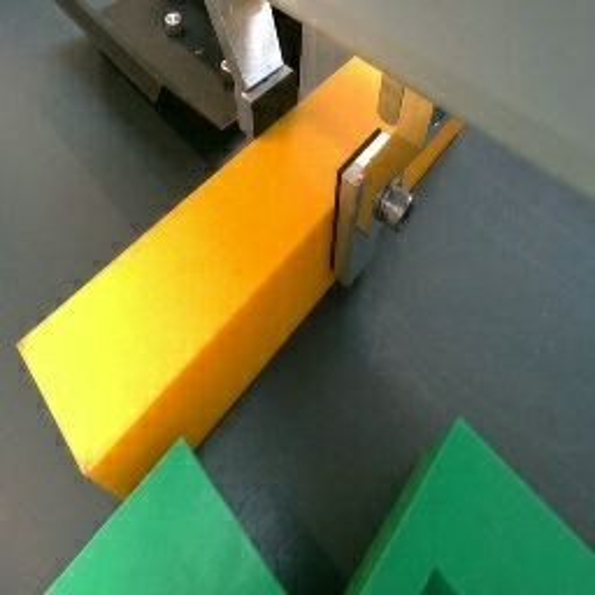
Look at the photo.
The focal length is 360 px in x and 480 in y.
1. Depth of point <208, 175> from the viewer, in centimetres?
17.5 centimetres
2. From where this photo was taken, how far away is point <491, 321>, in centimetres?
14.5 centimetres
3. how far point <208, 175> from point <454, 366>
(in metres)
0.127 metres
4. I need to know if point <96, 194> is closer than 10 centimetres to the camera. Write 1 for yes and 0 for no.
0
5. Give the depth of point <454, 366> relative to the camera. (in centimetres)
13.7 centimetres
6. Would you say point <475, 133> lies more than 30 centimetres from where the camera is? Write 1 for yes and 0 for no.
0
